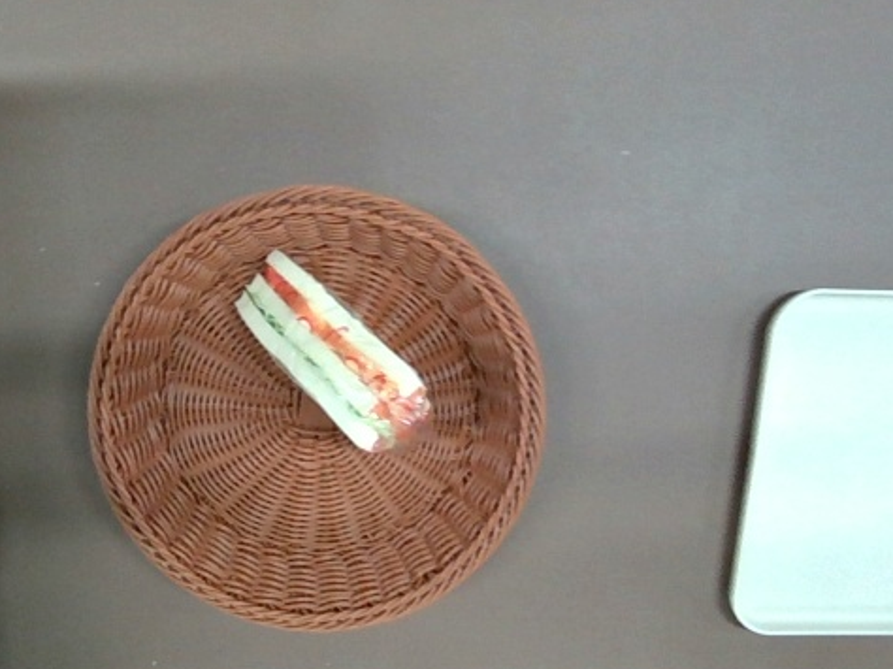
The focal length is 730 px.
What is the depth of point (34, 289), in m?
0.500
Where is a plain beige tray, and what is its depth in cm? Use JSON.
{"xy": [860, 460], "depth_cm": 54.4}
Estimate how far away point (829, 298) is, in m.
0.518
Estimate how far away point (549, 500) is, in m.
0.545
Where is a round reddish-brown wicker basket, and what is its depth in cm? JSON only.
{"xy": [217, 509], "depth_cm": 52.5}
